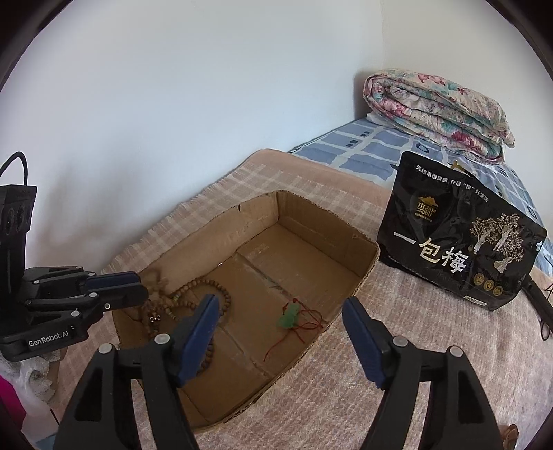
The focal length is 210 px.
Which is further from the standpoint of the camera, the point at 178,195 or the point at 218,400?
the point at 178,195

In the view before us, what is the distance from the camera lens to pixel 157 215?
1.184 ft

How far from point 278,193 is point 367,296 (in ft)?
0.581

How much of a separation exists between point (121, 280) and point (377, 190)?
16.71 inches

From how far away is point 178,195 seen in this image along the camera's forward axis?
1.248 ft

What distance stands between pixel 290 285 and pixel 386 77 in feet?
3.013

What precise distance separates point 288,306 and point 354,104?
973 mm

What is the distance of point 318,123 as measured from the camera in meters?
0.650

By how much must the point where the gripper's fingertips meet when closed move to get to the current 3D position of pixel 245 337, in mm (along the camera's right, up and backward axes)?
(-36, -65, -77)

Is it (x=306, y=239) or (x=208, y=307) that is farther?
(x=306, y=239)

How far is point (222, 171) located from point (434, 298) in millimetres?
460

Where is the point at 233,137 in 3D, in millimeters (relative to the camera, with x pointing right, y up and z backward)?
(-99, 227, -425)

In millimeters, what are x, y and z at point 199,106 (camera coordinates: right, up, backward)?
(-148, 252, -324)

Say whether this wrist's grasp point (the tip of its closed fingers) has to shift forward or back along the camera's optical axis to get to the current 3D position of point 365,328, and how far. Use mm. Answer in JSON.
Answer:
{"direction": "back", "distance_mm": 47}

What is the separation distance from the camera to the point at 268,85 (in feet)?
1.369

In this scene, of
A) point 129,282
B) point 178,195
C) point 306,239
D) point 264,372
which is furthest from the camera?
point 178,195

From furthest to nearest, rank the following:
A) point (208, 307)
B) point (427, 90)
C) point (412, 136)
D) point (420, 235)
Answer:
1. point (412, 136)
2. point (427, 90)
3. point (420, 235)
4. point (208, 307)

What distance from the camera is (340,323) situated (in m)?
0.214

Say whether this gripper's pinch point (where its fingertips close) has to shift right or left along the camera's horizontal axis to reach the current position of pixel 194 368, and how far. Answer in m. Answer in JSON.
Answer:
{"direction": "left", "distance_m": 0.036}

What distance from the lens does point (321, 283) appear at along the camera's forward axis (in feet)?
0.808

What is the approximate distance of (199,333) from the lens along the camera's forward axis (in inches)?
3.28

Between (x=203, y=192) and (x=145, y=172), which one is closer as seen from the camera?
(x=145, y=172)

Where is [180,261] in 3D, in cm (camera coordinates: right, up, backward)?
(-11.5, -2.4, -23.2)

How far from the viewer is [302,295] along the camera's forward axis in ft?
0.776

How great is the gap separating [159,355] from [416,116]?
1.028 metres

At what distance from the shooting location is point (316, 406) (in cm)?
15.4

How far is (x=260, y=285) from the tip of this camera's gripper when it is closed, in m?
0.124
